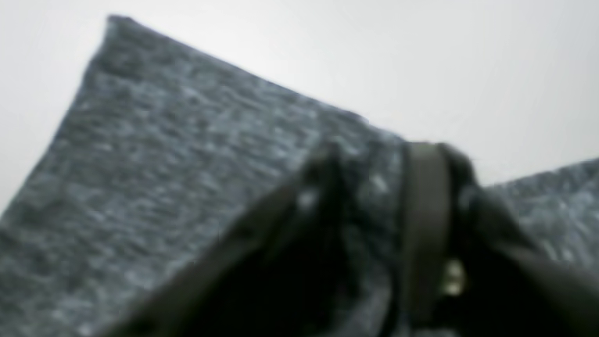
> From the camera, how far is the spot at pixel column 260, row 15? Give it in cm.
roughly 12.6 centimeters
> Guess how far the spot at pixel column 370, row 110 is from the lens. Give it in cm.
roughly 12.0 centimeters
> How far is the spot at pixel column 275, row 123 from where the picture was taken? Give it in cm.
roughly 12.3 centimeters
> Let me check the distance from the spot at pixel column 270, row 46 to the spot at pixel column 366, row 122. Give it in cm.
roughly 3.5 centimeters
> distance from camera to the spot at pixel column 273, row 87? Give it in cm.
roughly 12.5 centimeters
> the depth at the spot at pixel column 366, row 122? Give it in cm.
roughly 11.9 centimeters
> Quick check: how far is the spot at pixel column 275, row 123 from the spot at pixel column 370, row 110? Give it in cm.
roughly 2.7 centimeters
